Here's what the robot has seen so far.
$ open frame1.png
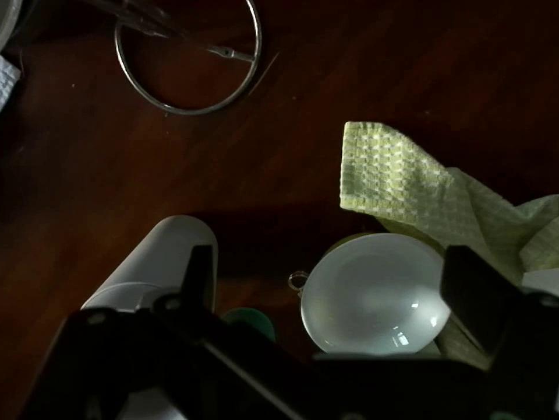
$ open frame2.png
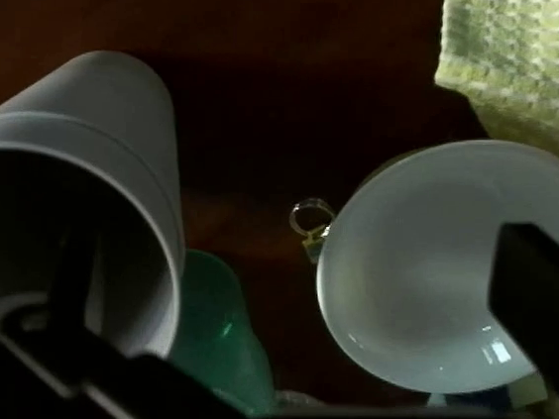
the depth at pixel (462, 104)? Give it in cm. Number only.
39.0
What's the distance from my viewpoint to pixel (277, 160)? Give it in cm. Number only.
39.2
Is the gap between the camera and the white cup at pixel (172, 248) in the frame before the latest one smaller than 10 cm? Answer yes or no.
No
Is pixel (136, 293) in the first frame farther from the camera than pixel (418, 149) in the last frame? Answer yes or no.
No
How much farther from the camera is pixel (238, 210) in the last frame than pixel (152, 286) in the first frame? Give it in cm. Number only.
15.1
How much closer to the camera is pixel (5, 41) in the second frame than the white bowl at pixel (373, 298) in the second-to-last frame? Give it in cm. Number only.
6.5
